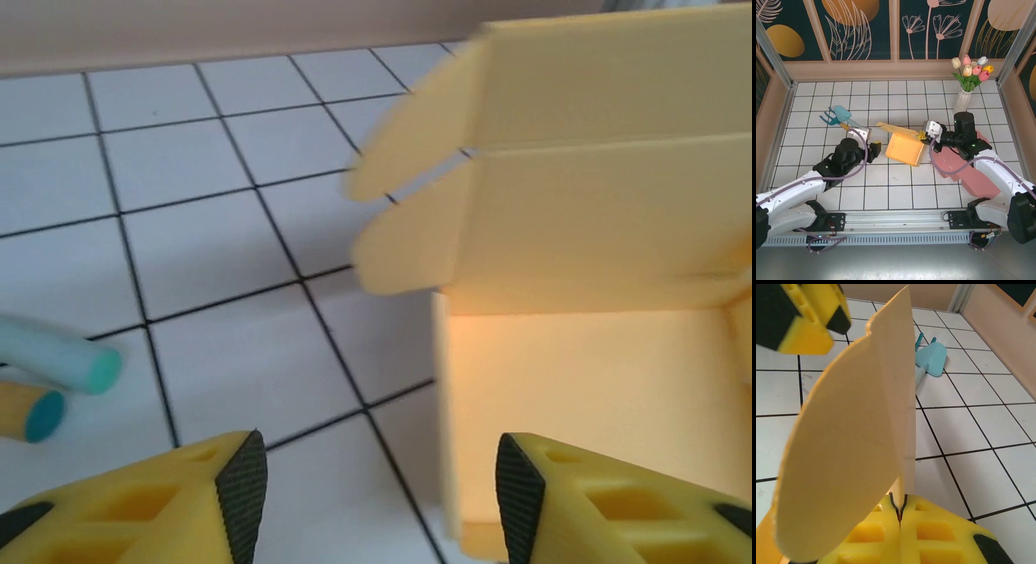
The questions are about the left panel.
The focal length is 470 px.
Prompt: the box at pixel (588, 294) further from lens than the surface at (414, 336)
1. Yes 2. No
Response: 2

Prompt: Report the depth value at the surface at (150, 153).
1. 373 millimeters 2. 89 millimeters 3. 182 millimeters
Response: 1

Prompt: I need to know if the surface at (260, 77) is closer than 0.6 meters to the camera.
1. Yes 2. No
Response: 1

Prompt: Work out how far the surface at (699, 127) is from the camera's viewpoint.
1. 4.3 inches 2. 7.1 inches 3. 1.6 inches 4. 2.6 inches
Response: 1

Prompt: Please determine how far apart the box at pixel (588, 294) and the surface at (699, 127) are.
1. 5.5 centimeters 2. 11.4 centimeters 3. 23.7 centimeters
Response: 2

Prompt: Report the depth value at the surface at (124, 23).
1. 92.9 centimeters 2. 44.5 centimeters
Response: 2

